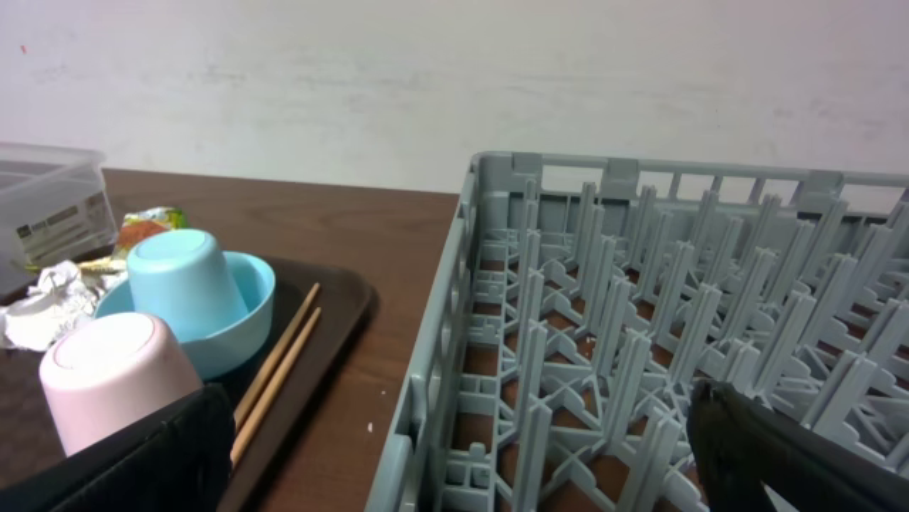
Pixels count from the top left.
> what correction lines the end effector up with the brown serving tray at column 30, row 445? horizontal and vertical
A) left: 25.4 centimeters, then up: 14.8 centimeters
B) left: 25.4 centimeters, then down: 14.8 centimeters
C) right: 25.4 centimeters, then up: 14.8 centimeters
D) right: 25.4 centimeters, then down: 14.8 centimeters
B)
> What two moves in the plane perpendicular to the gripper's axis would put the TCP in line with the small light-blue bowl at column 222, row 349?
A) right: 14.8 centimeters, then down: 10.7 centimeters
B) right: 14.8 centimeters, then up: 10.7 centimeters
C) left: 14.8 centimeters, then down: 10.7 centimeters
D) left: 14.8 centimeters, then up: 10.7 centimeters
C)
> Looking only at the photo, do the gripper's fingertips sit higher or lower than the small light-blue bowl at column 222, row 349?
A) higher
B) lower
B)
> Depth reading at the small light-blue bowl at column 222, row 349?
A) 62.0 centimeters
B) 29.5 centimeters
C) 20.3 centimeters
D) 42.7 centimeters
B)
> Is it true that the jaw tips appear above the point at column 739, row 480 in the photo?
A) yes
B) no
A)
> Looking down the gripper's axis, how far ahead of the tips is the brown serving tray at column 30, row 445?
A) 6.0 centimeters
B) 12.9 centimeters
B)
